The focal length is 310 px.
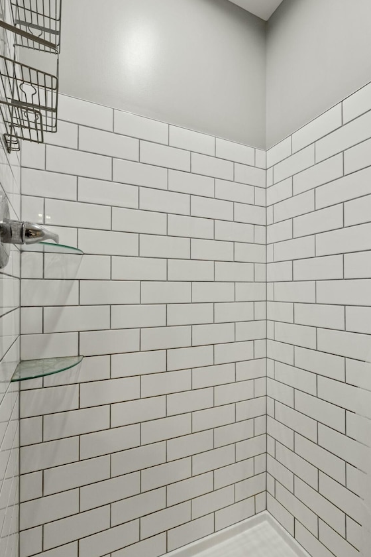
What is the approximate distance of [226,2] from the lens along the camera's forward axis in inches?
56.8

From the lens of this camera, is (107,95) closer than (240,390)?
Yes

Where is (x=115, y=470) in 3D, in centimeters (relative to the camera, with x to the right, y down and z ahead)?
(-26, 72, 115)

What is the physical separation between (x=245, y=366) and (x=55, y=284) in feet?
2.97

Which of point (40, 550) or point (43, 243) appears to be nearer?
point (43, 243)

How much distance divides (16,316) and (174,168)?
818 millimetres

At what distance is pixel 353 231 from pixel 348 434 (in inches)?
27.6

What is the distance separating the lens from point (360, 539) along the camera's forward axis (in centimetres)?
97

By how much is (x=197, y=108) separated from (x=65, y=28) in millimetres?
563

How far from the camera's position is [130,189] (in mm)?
1195

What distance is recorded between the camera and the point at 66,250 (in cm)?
103

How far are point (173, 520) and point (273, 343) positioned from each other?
2.76 feet

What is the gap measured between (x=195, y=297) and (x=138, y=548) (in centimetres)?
99

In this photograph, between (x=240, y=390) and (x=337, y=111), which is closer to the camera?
(x=337, y=111)

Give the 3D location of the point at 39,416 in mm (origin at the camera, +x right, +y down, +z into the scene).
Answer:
(-495, 465, 1037)

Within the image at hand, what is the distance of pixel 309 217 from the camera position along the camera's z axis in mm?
1279

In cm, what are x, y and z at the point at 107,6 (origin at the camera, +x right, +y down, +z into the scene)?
(-29, -102, 117)

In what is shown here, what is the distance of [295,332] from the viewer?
52.5 inches

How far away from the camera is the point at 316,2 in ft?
4.19

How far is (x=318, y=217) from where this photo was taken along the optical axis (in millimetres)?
1236

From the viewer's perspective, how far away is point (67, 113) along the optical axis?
1098 mm

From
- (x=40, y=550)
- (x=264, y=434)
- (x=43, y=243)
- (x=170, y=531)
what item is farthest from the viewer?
(x=264, y=434)

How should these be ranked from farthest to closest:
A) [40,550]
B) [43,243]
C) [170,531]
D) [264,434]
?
[264,434] > [170,531] > [40,550] > [43,243]
